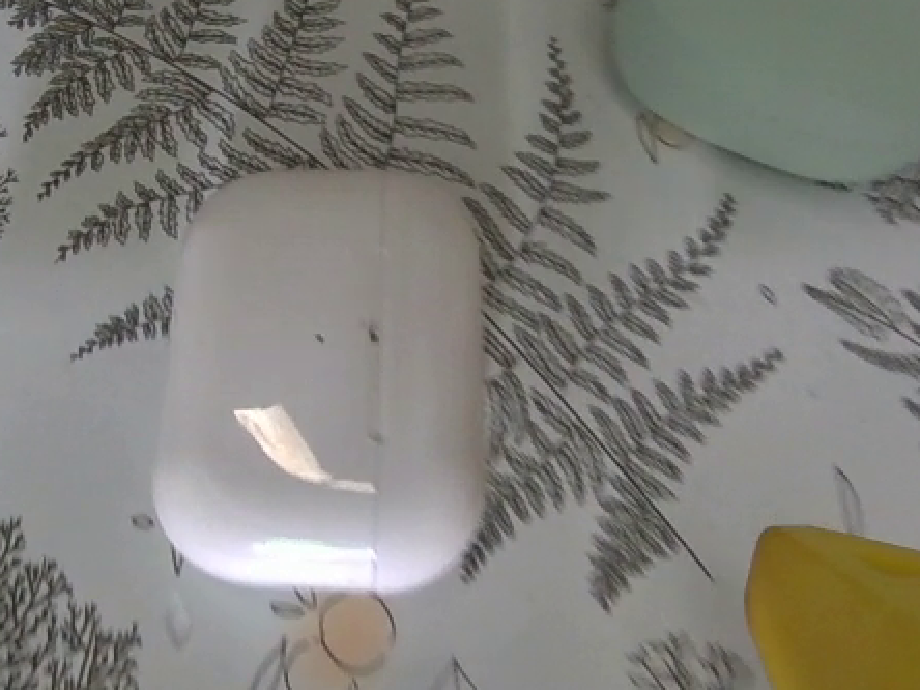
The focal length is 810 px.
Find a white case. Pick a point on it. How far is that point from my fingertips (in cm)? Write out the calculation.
Where the fingertips would meet: pixel (362, 574), depth ≈ 9.3 cm
White case: pixel (322, 378), depth ≈ 11.2 cm
Forward = object depth - fingertip depth = 11.2 - 9.3 = 1.9 cm
Right of the fingertips ≈ -0.5 cm
Down from the fingertips ≈ -2.0 cm
Straight-line distance = sqrt(forward^2 + right^2 + down^2) = sqrt(1.9^2 + (-0.5)^2 + (-2.0)^2) = 2.8 cm
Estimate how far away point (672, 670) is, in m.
0.109
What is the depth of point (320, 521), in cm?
10.3
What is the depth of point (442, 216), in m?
0.128
